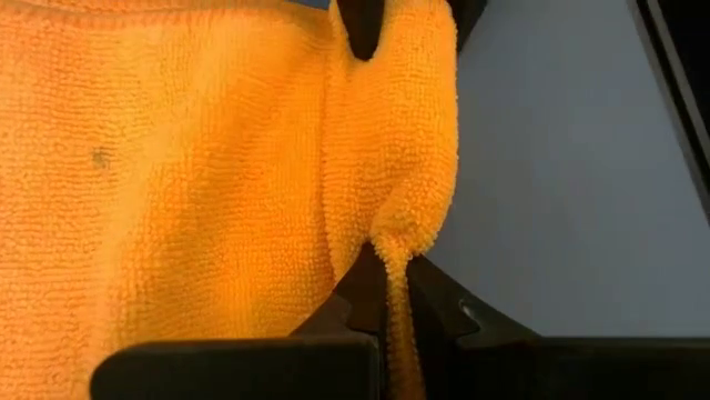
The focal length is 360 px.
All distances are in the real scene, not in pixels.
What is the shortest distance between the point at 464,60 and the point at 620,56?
0.260 feet

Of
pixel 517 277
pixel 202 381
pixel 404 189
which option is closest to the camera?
pixel 202 381

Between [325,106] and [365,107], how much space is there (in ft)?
0.064

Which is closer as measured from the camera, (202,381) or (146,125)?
(202,381)

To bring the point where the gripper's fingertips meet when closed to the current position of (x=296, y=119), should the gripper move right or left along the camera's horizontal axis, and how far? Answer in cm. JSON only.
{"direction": "left", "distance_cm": 3.1}

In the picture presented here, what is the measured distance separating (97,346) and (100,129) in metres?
0.064

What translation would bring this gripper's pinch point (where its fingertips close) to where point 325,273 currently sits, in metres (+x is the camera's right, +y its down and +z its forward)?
(-0.020, 0.003, 0.004)

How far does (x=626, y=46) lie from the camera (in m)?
0.168

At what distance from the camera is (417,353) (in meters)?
0.079

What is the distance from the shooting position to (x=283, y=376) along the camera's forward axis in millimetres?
36

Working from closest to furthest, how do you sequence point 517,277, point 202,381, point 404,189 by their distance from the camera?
point 202,381 → point 404,189 → point 517,277

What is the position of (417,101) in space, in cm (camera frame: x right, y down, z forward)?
(1.7, -2.9, 10.3)

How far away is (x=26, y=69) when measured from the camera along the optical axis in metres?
0.107

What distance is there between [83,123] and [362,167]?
8.7 cm

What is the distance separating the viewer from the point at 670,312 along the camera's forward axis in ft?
0.505

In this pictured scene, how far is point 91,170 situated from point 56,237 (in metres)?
0.021

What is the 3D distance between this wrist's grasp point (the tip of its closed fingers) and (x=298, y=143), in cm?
5.1

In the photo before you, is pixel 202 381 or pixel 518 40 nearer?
pixel 202 381

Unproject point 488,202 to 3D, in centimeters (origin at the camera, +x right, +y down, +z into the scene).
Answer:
(5.3, 0.0, 14.5)

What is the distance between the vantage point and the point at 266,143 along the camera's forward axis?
0.120m

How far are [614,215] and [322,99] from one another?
135 mm

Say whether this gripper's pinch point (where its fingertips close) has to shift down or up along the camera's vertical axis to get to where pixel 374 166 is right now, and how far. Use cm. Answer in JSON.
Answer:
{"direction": "up", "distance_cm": 3.0}

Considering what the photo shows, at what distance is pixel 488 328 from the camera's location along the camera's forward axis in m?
0.060

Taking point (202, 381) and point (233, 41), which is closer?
point (202, 381)

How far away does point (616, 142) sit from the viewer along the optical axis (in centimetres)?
16.1

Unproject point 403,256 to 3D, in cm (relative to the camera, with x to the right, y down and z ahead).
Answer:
(1.2, 1.4, 9.5)

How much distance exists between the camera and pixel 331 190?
0.370 feet
